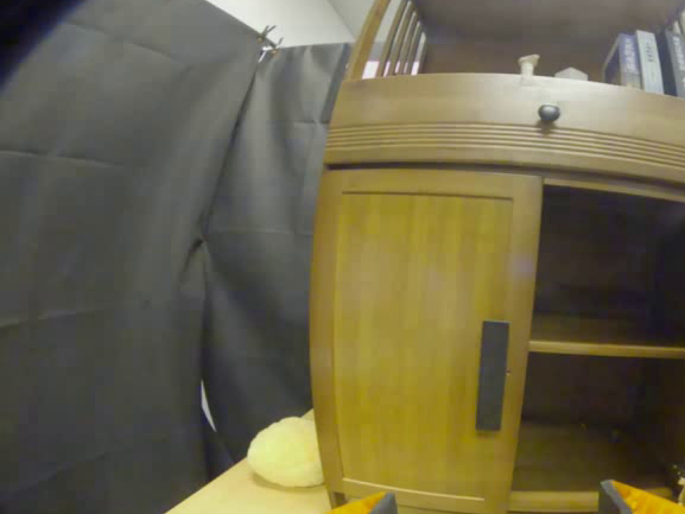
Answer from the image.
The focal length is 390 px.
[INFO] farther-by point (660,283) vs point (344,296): 0.082 m.
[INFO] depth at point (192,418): 1.065 m.
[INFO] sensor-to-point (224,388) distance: 1.217 m.
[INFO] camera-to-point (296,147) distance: 1.222 m.
